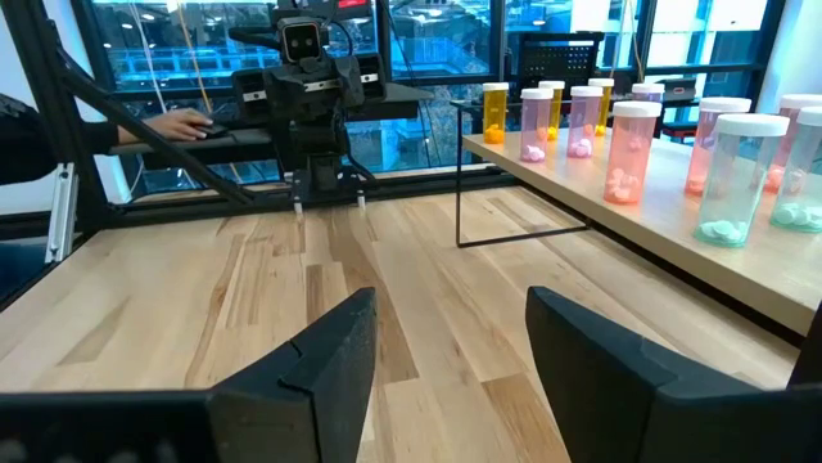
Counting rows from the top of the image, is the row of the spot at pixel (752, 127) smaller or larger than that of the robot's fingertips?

smaller

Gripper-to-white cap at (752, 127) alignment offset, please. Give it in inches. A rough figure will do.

right by 6 inches and up by 1 inch

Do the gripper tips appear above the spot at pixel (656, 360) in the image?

yes

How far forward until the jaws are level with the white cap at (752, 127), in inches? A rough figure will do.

~4 inches

